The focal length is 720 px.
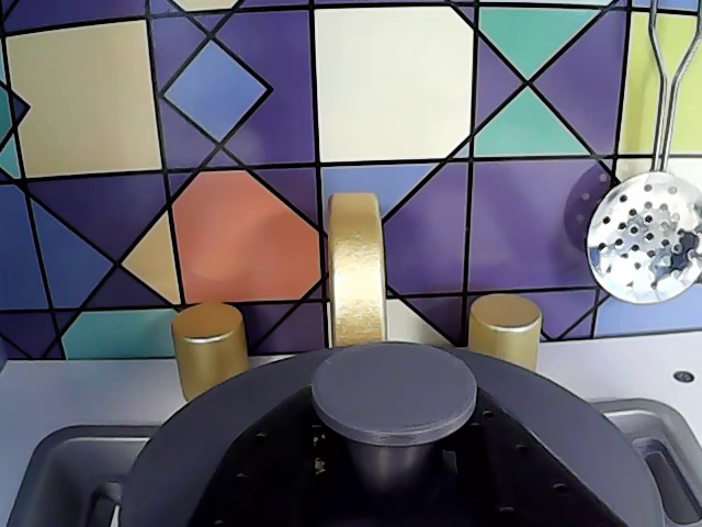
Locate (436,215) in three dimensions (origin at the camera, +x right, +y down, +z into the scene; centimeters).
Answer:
(2.3, -1.7, 28.4)

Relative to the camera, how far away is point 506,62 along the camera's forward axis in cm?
26.0

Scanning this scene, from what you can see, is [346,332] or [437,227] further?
[437,227]

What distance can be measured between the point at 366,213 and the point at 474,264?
0.272 feet

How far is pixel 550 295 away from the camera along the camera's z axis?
0.30 metres

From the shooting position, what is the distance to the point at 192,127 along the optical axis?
0.26m

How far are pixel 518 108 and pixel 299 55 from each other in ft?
0.27

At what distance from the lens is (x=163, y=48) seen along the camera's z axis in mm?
250

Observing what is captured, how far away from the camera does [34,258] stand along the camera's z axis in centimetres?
28.5

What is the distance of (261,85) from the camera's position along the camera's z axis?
25.7cm

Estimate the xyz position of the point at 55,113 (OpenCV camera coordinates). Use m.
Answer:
(-0.119, -0.054, 0.259)

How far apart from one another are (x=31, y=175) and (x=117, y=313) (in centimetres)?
6.7

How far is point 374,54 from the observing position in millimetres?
255

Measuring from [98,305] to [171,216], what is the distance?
5.4 centimetres

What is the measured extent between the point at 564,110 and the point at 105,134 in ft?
0.57

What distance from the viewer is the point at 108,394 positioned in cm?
28.2

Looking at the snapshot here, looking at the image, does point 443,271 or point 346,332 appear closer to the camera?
point 346,332

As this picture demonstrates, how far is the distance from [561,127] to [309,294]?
120 mm

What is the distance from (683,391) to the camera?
11.01 inches

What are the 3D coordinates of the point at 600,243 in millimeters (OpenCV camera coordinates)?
(86, -6, 274)
